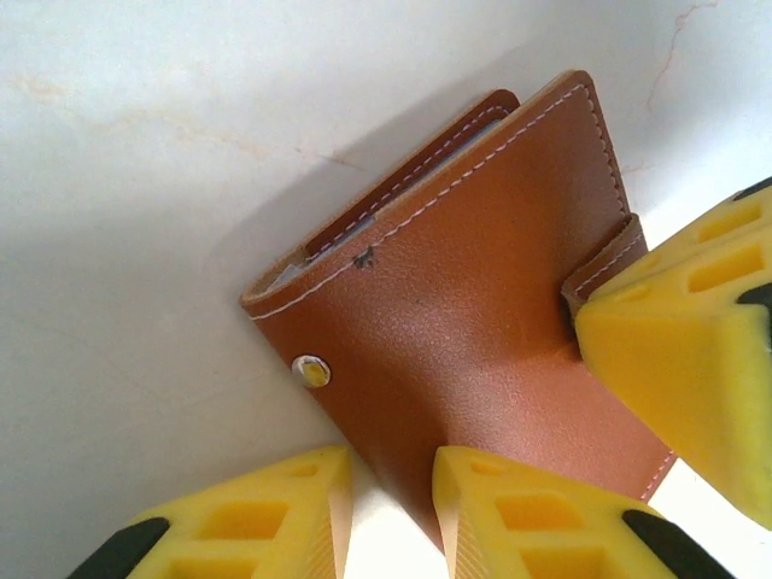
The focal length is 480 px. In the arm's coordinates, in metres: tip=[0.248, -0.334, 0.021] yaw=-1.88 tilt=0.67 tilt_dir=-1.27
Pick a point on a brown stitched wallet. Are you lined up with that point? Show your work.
Brown stitched wallet: at (483, 314)
Spot straight below the gripper: (394, 465)
Error right in the picture ≈ 0.014 m
Error up in the picture ≈ 0.030 m
Picture right, in the arm's axes = (cos(yaw), sin(yaw)) = (cos(-1.88), sin(-1.88)) = (-0.304, -0.953)
Picture up, in the arm's axes = (-sin(yaw), cos(yaw)) = (0.953, -0.304)
Move = error right × picture right + error up × picture up = 0.014 × (-0.304, -0.953) + 0.030 × (0.953, -0.304) = (0.024, -0.022) m
New position = tip + move = (0.248, -0.334) + (0.024, -0.022) = (0.272, -0.356) m
Length of the move = √(0.024² + (-0.022)²) = 0.033 m
Lined up (within 0.02 m)? 0.033 ≥ 0.02, so no
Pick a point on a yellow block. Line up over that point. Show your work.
Yellow block: at (682, 363)
Spot straight below the gripper: (394, 465)
Error right in the picture ≈ 0.023 m
Error up in the picture ≈ 0.025 m
Picture right, in the arm's axes = (cos(yaw), sin(yaw)) = (cos(-1.88), sin(-1.88)) = (-0.304, -0.953)
Picture up, in the arm's axes = (-sin(yaw), cos(yaw)) = (0.953, -0.304)
Move = error right × picture right + error up × picture up = 0.023 × (-0.304, -0.953) + 0.025 × (0.953, -0.304) = (0.017, -0.030) m
New position = tip + move = (0.248, -0.334) + (0.017, -0.030) = (0.265, -0.364) m
Length of the move = √(0.017² + (-0.030)²) = 0.034 m
Lined up before the move (within 0.02 m)? 0.034 ≥ 0.02, so no
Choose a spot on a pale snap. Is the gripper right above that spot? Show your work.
Pale snap: at (311, 370)
Spot straight below the gripper: (394, 465)
Error right in the picture ≈ -0.019 m
Error up in the picture ≈ 0.022 m
Picture right, in the arm's axes = (cos(yaw), sin(yaw)) = (cos(-1.88), sin(-1.88)) = (-0.304, -0.953)
Picture up, in the arm's axes = (-sin(yaw), cos(yaw)) = (0.953, -0.304)
Move = error right × picture right + error up × picture up = -0.019 × (-0.304, -0.953) + 0.022 × (0.953, -0.304) = (0.027, 0.011) m
New position = tip + move = (0.248, -0.334) + (0.027, 0.011) = (0.275, -0.323) m
Length of the move = √(0.027² + 0.011²) = 0.029 m
Lined up (within 0.02 m)? 0.029 ≥ 0.02, so no
